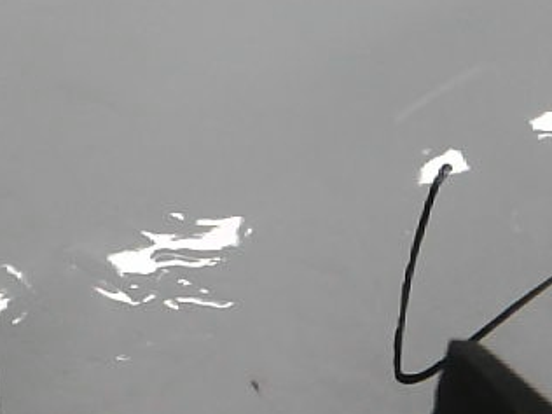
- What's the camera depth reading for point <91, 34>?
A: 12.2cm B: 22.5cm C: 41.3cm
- B: 22.5cm
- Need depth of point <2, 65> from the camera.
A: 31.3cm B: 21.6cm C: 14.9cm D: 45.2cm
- B: 21.6cm
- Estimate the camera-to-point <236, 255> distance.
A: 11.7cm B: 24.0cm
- B: 24.0cm
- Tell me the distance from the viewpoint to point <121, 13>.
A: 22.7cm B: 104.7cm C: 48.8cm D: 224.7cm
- A: 22.7cm
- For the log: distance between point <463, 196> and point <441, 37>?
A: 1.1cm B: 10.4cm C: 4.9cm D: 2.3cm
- C: 4.9cm
